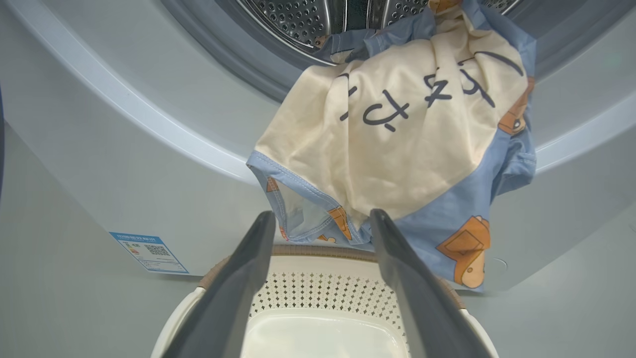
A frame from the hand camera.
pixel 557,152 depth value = 0.203 m.
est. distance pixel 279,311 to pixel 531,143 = 0.364 m.
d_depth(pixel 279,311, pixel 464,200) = 0.223 m.
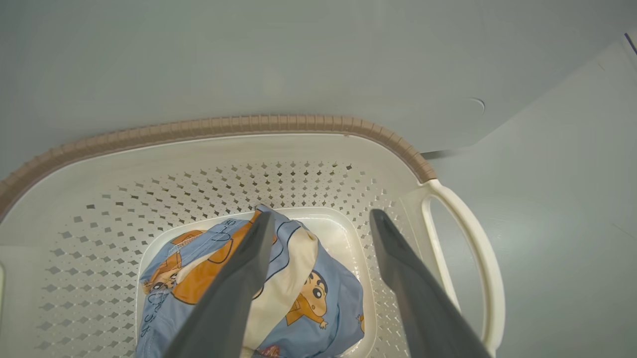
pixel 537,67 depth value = 0.176 m.
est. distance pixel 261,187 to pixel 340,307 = 0.141 m.
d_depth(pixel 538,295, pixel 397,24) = 0.234 m.
